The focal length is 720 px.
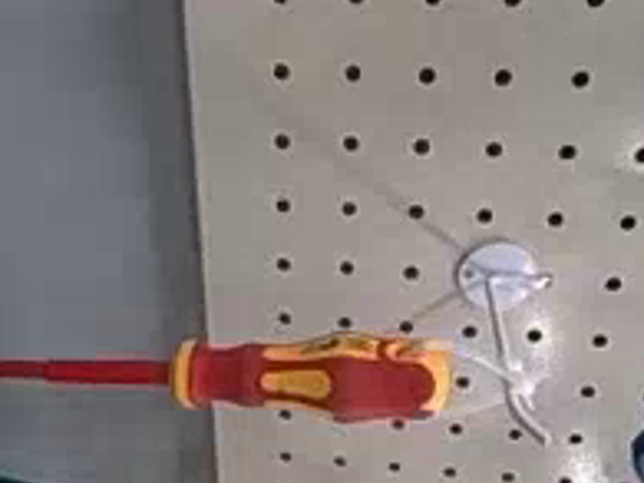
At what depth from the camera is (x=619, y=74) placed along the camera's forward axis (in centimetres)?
28.2

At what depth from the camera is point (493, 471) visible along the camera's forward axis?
1.216ft

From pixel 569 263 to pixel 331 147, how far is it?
0.114m

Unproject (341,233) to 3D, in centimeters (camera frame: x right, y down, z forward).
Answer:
(0.8, -0.3, 32.2)

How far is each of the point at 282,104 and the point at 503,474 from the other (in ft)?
0.724

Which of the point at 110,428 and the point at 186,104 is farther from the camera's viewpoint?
the point at 110,428

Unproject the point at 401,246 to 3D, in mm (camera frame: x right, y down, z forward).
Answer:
(34, 3, 322)

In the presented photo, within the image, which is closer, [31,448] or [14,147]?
[14,147]

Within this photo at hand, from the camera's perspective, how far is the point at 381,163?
0.306m

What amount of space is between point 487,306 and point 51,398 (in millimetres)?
265

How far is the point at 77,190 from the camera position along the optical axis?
0.359 meters

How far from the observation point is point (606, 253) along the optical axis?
1.026 ft

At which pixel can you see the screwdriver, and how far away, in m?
(312,378), 0.251 m

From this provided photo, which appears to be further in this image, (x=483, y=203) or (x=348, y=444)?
(x=348, y=444)

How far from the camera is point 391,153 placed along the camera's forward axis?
0.304 meters

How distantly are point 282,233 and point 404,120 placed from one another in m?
0.074

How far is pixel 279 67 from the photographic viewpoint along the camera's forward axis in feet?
0.970

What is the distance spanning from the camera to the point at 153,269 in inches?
14.78
